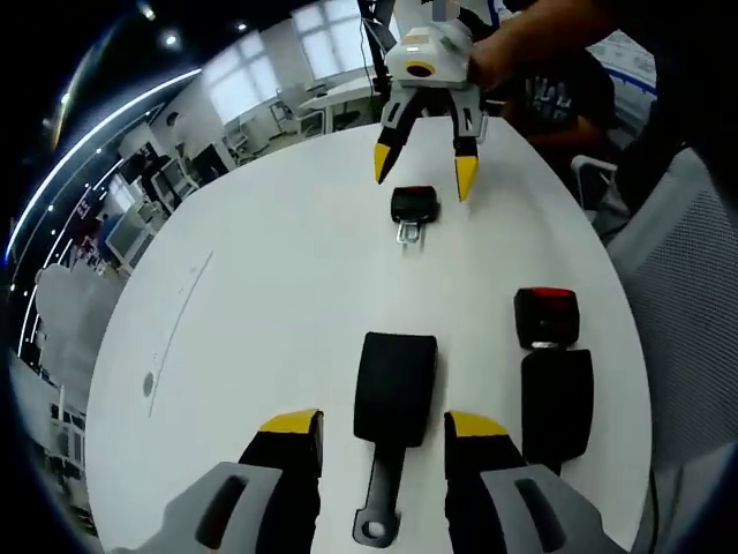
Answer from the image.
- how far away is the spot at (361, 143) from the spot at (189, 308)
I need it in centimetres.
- It comes to 43.6cm.
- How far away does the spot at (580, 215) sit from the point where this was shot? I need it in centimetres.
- 21.5cm from the camera.
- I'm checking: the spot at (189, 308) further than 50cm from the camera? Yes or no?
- no
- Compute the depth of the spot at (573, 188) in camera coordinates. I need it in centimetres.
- It's 53.2cm away.
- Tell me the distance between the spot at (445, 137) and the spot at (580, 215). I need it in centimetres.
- It comes to 28.5cm.
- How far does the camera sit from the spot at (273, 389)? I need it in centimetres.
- The spot at (273, 389) sits about 18.2cm away.
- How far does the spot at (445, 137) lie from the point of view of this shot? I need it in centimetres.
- The spot at (445, 137) sits about 38.1cm away.
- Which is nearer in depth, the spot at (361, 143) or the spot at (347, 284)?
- The spot at (347, 284) is nearer.
